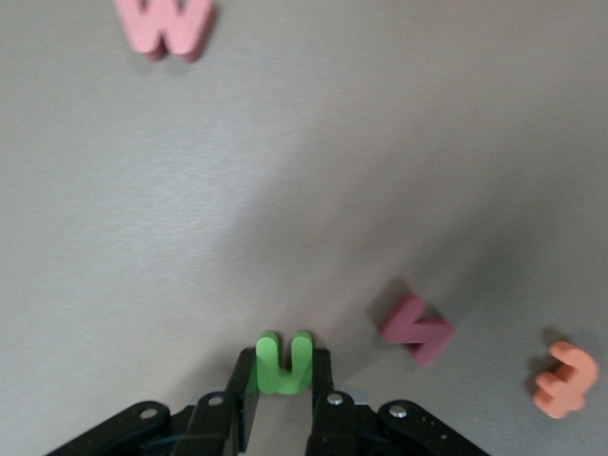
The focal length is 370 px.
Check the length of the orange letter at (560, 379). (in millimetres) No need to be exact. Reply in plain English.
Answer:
close to 31mm
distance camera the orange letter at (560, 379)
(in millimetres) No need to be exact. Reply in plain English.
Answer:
The depth is 155mm.
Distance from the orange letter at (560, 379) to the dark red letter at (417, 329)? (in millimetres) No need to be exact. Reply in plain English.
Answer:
About 67mm, straight-line.
